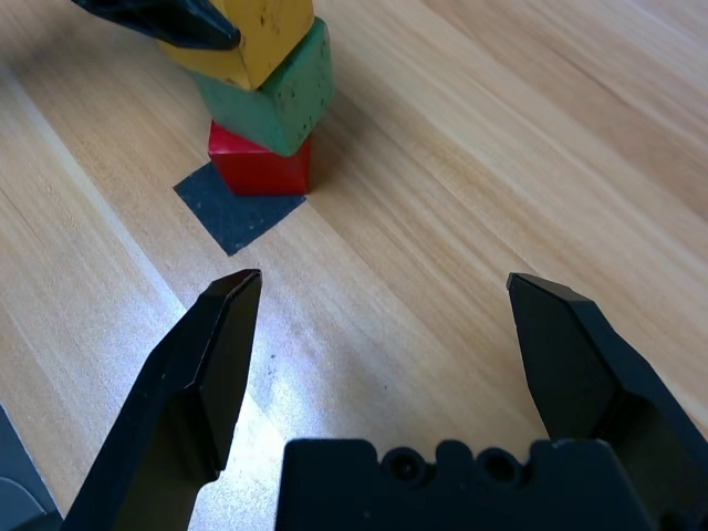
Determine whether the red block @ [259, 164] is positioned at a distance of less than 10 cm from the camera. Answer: no
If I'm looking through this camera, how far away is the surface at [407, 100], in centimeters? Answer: around 23.8 cm
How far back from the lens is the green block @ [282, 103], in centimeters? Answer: around 15.9 cm
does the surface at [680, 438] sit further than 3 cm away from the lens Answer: yes
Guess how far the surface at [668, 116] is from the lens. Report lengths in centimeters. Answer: around 22.2 cm
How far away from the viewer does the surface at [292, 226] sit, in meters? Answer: around 0.218 m
